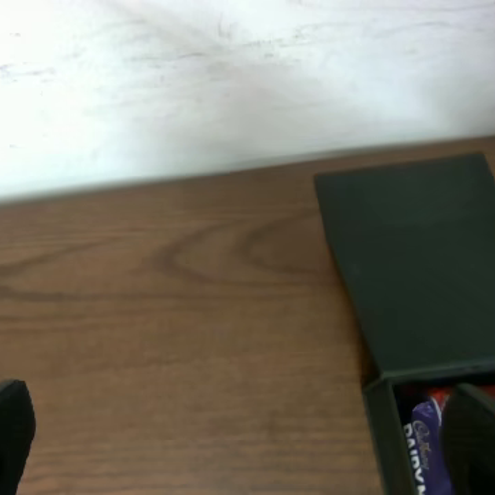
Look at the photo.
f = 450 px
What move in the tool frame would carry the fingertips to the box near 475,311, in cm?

right: 20.9 cm / down: 14.6 cm / forward: 25.0 cm

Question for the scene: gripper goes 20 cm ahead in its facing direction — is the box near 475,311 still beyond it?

yes

